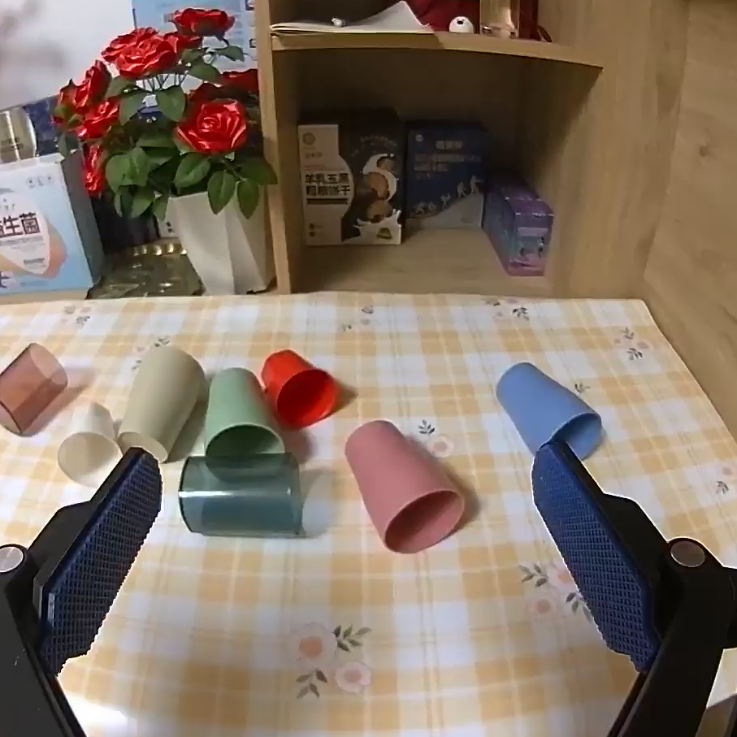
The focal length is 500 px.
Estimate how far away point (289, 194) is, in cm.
70.5
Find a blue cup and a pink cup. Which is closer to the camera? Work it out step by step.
Blue cup: pixel (537, 403), depth ~ 45.0 cm
Pink cup: pixel (411, 498), depth ~ 35.1 cm
Comparison: 35.1 < 45.0
Closer to the camera: pink cup
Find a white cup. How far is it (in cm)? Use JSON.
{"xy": [90, 450], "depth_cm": 43.4}
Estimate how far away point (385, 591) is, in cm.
35.5
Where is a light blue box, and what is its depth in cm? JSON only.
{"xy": [27, 223], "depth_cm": 74.4}
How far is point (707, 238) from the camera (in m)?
0.511
